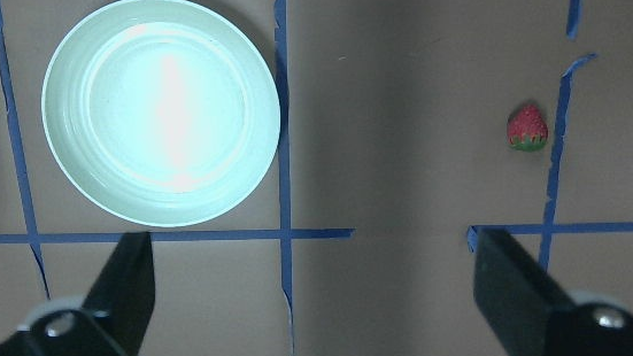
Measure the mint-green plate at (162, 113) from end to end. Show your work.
Real size: about 19.8 cm
Opposite edges: (75, 26), (245, 196)
Apparent size = sqrt((245 - 75)^2 + (196 - 26)^2) = 240 px
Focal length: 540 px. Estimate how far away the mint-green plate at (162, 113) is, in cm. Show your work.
Distance from the camera = focal length * real size / apparent size = 540 * 19.8 / 240 = 44.5 cm
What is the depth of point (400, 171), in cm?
47.8
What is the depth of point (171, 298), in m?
0.523
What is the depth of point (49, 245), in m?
0.510
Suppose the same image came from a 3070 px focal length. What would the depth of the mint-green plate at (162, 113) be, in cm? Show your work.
Distance from the camera = focal length * real size / apparent size = 3070 * 19.8 / 240 = 253.3 cm
